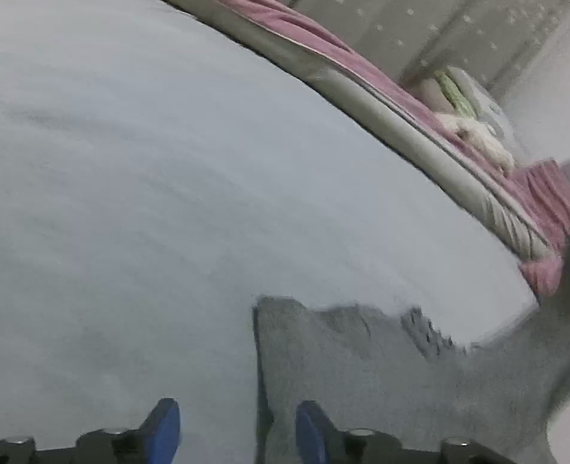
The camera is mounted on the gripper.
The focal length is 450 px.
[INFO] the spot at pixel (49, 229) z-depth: 22.2 centimeters.
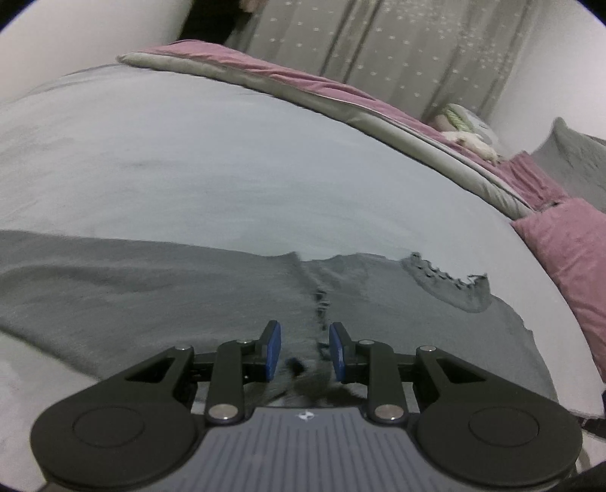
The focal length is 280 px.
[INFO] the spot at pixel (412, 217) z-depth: 45.0 centimeters.
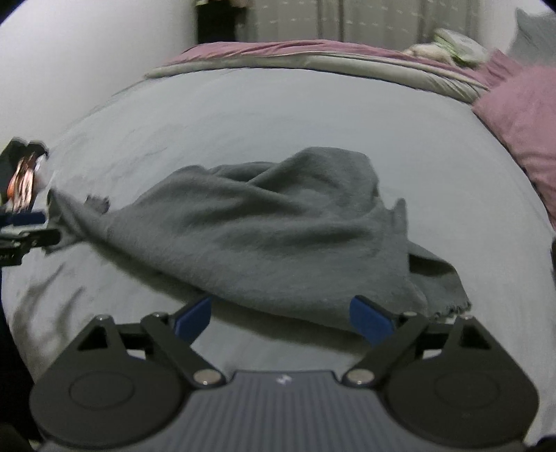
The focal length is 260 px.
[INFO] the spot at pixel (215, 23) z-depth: 178.4 centimeters.
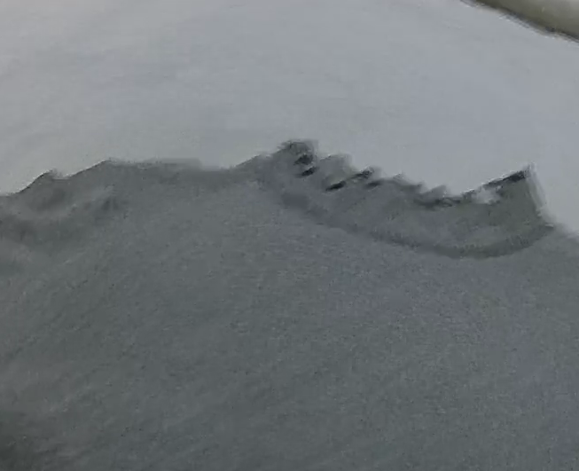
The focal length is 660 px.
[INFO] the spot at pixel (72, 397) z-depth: 18.6 centimeters.
